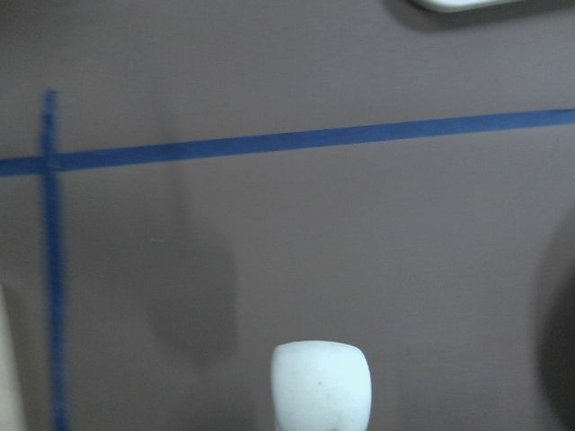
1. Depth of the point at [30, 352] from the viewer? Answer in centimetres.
21.4 centimetres
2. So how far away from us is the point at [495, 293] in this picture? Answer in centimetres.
24.4 centimetres
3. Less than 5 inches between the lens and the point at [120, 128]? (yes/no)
No
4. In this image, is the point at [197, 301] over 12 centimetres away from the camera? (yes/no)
Yes
